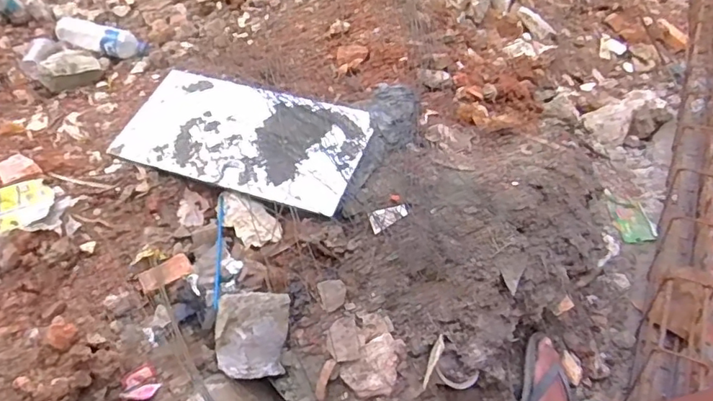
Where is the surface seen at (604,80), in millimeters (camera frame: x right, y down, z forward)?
(932, -452, 2032)

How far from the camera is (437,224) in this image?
944 millimetres

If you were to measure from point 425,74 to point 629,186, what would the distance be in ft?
2.834

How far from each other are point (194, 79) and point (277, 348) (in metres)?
0.633

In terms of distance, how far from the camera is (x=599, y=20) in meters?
2.299

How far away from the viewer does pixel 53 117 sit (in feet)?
4.191

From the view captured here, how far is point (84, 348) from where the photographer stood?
0.837 metres

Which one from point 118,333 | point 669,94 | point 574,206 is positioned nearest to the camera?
point 118,333

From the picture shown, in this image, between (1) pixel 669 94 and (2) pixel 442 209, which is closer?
(2) pixel 442 209

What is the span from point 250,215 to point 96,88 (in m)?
0.678

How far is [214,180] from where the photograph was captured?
3.357 ft

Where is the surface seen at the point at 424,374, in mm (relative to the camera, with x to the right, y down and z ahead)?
(115, 293, 918)

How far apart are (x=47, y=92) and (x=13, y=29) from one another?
0.464 meters

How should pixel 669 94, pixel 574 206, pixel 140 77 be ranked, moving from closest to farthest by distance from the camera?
pixel 574 206, pixel 140 77, pixel 669 94

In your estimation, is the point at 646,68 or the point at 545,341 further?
the point at 646,68

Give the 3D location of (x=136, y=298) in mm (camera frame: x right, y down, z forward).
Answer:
(-377, 168, 938)

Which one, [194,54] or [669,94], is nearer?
[194,54]

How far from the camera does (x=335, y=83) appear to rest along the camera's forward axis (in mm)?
1184

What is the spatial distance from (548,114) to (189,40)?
94.7 cm

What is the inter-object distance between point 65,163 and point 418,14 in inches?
34.92

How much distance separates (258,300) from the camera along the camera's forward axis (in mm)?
855

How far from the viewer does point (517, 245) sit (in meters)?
0.942

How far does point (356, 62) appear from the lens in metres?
1.220
